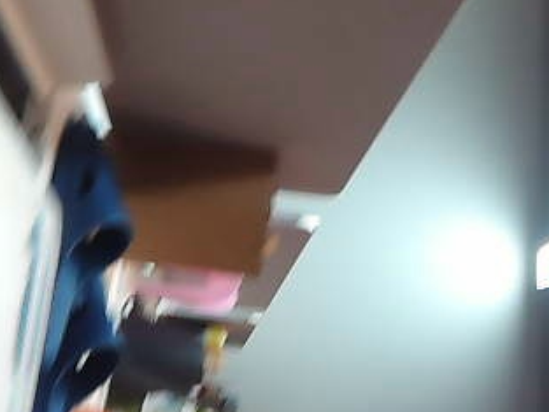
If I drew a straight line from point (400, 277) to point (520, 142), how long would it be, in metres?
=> ~0.82 metres.
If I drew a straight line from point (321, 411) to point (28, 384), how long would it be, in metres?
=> ~2.88 metres.
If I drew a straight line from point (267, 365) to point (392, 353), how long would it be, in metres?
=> ~0.54 metres.
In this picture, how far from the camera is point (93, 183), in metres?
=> ~0.76 metres.
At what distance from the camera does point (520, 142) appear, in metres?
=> ~3.64 metres.
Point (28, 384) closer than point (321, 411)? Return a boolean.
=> True
